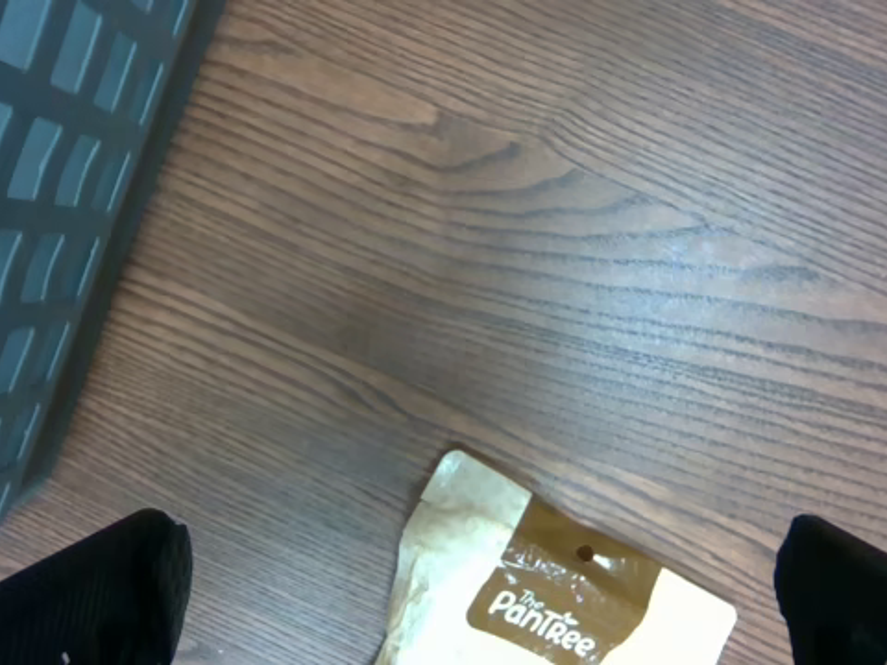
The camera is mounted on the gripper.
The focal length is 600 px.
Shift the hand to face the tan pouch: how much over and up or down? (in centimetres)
2.4 to the right, 15.0 down

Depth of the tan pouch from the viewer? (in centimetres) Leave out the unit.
27.0

